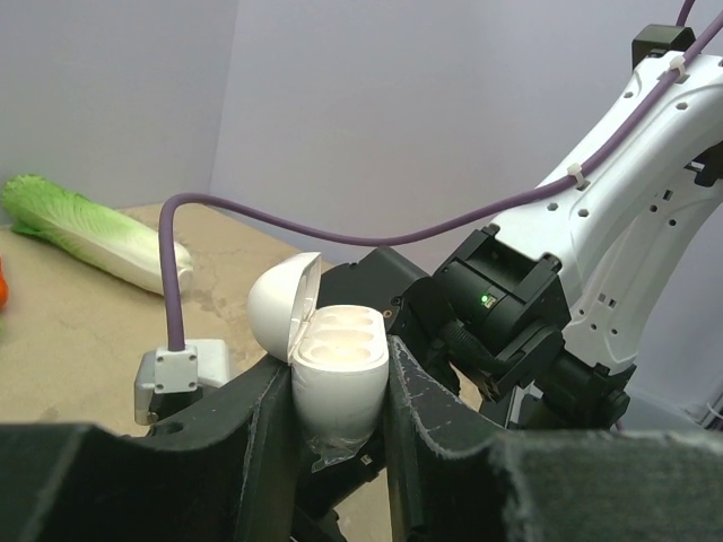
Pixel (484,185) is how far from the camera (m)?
0.750

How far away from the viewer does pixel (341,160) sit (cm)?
84.4

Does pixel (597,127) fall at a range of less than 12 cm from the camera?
no

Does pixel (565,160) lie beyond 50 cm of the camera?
no

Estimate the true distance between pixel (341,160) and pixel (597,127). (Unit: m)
0.601

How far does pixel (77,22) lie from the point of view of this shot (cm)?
60.9

